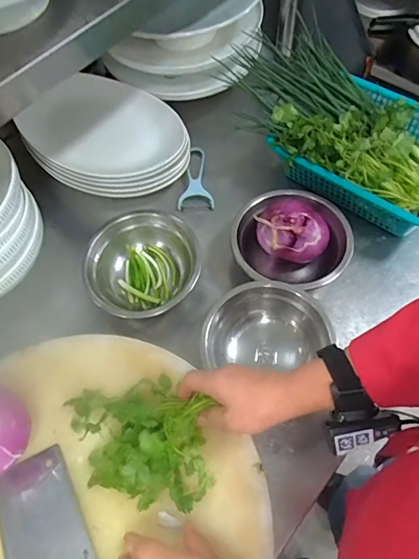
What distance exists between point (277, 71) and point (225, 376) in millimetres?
516

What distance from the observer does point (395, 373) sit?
37.6cm

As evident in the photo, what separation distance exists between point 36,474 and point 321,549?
41.49 inches

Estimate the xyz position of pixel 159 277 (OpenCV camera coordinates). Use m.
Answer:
(-0.078, -0.003, 0.683)

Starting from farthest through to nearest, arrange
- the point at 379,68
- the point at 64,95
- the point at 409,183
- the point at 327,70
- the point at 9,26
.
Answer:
the point at 379,68
the point at 64,95
the point at 327,70
the point at 409,183
the point at 9,26

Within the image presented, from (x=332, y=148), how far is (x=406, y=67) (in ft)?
4.881

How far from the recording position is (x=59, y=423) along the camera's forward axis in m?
0.508

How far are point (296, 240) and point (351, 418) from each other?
28.4cm

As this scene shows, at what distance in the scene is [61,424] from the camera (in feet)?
1.667

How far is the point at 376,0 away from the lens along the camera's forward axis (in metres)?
1.827

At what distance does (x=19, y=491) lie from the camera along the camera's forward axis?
18.73 inches

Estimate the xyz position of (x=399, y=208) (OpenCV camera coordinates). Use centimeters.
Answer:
(27.0, -10.1, 62.5)

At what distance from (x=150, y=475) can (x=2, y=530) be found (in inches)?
6.57

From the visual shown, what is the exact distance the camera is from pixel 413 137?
73.3 centimetres

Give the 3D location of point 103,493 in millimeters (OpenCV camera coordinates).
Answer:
(-116, 233, 478)

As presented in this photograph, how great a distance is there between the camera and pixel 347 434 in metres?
0.422

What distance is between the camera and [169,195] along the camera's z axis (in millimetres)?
762

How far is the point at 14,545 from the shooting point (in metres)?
0.453

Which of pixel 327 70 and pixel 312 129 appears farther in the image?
pixel 327 70

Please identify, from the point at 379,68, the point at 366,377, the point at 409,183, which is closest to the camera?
the point at 366,377

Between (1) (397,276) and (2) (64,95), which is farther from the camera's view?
(2) (64,95)

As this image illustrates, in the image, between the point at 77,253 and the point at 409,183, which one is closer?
the point at 409,183

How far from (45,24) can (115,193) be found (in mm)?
272
